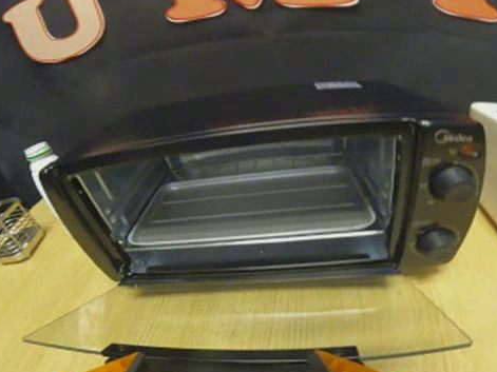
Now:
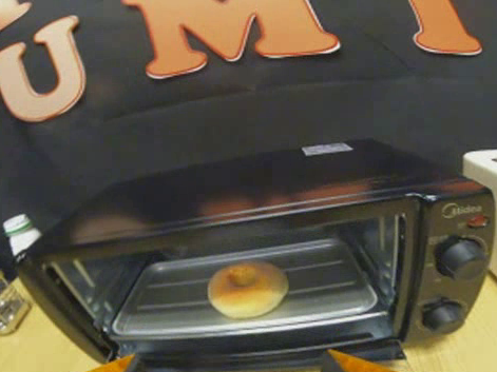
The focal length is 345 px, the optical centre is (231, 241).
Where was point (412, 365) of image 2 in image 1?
[405, 291]
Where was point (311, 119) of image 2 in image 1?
[327, 64]
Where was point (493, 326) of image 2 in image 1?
[485, 265]
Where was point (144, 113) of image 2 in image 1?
[161, 52]
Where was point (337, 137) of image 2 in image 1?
[349, 78]
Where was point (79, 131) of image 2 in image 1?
[97, 69]
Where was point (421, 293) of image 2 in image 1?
[415, 214]
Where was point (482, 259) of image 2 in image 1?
[472, 186]
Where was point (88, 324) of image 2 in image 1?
[104, 234]
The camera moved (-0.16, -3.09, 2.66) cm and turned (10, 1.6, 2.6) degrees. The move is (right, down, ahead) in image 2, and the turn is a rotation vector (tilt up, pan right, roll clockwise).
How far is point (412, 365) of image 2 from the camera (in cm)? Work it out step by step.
In image 1: (405, 291)
Lens distortion: too large to triangulate
Estimated depth ≈ 26.8 cm
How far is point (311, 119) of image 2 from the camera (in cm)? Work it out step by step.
In image 1: (327, 64)
Lens distortion: too large to triangulate
Estimated depth ≈ 56.5 cm
